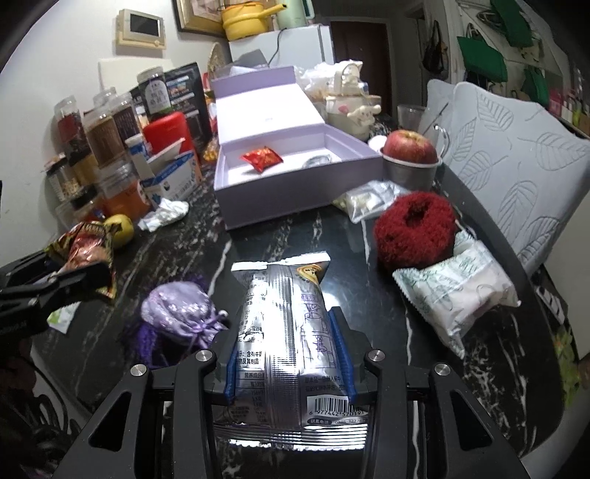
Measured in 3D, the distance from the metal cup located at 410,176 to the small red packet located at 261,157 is 10 inches.
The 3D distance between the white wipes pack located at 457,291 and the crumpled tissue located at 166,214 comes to 14 inches.
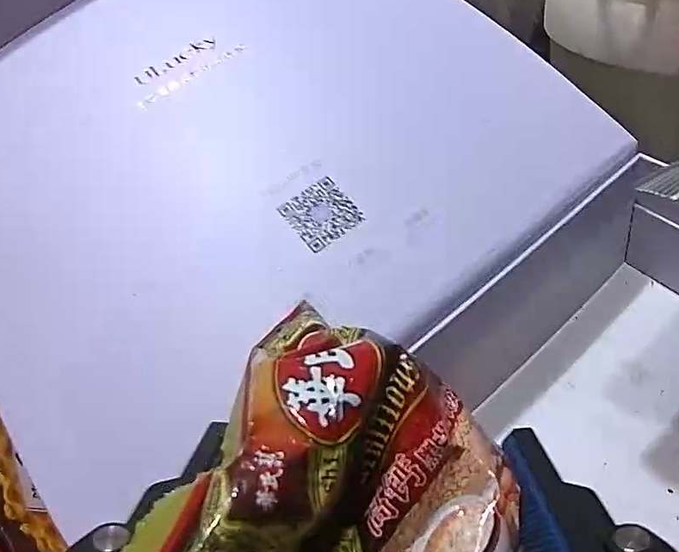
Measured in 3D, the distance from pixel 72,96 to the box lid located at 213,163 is 3 inches.
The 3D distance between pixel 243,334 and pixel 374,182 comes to 2 inches.
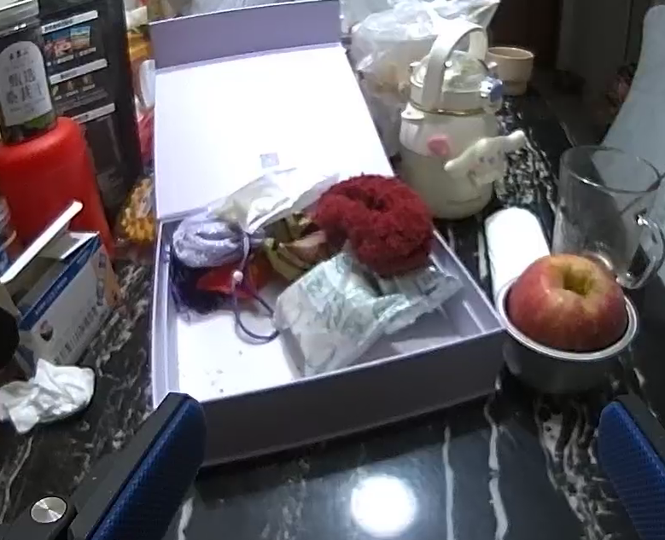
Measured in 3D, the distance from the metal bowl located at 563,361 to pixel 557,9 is 153 inches.
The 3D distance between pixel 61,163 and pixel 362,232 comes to 11 inches.
